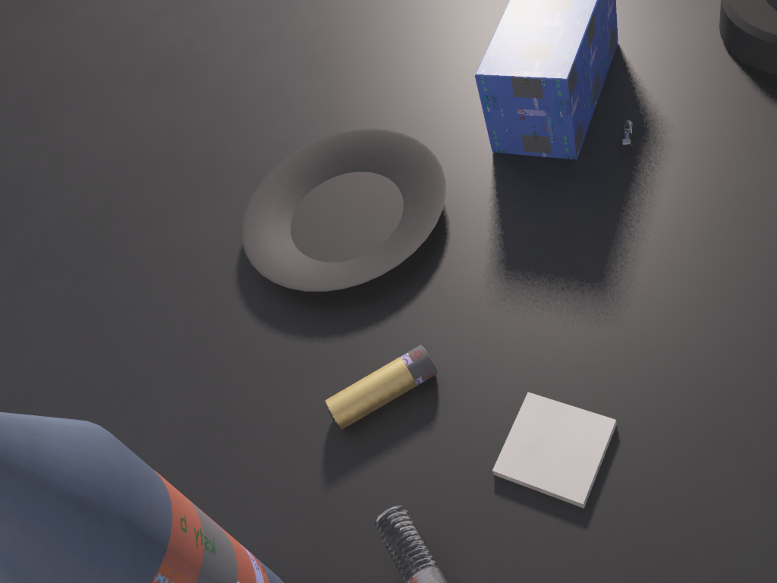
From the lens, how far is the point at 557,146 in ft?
1.950

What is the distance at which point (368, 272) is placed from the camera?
22.41 inches

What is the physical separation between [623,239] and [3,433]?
401 millimetres

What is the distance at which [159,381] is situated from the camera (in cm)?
58.0

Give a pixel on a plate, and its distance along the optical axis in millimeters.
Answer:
(344,209), 626 millimeters

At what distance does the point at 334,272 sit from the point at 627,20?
1.076 ft

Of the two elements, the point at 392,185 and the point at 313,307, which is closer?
the point at 313,307

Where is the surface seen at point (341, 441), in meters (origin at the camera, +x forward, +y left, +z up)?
(0.513, 0.029, -0.094)

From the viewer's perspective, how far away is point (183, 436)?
0.547 meters

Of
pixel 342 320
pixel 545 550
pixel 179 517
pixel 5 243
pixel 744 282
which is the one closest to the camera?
pixel 179 517

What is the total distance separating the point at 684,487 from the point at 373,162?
0.336 m

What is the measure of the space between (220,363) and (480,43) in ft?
1.163

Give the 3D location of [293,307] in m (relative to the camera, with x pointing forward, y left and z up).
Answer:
(0.587, 0.068, -0.012)

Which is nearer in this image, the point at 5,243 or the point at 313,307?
the point at 313,307

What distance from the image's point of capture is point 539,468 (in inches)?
18.19

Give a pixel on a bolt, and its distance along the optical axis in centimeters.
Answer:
(407, 546), 42.8 centimeters

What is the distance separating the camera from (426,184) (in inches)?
23.88

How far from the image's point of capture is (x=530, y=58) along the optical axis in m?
0.562

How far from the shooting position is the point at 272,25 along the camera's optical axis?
808 millimetres
